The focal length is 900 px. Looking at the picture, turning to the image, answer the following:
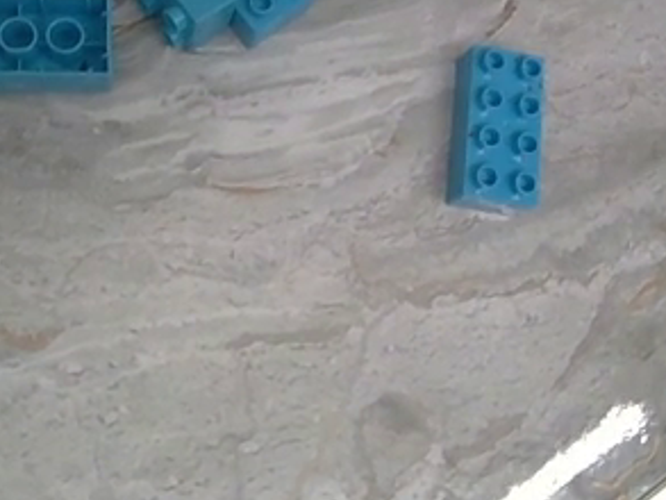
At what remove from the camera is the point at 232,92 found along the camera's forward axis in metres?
0.344

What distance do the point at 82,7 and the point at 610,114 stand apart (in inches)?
8.81

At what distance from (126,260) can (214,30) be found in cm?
9.3

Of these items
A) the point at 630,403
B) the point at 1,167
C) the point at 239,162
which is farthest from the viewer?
the point at 630,403

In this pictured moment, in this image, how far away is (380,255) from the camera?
1.145 feet

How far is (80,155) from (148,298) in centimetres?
5.8

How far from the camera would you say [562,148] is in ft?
1.231

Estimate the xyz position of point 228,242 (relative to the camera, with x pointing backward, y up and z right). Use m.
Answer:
(-0.336, 0.004, -0.039)

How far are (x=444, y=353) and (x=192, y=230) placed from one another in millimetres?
107

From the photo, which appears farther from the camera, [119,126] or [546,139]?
[546,139]

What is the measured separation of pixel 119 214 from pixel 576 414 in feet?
0.634

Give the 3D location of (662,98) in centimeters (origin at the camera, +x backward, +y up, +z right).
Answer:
(-39.1, 6.8, 14.8)

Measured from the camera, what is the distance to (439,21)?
37.0 cm

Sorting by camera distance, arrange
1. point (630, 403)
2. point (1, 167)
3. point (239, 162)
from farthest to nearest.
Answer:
point (630, 403) > point (239, 162) > point (1, 167)

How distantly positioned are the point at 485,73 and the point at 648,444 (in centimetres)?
16.3

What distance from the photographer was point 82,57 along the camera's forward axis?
1.041 feet

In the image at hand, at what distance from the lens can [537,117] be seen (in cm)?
35.3

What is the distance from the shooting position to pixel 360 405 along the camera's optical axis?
33.9 centimetres

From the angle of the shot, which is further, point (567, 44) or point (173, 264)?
point (567, 44)

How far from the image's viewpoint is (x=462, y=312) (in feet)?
1.160

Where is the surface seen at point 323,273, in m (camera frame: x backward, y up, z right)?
(-0.343, -0.008, -0.003)

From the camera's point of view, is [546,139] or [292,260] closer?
[292,260]

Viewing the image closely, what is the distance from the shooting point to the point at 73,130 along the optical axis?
12.89 inches
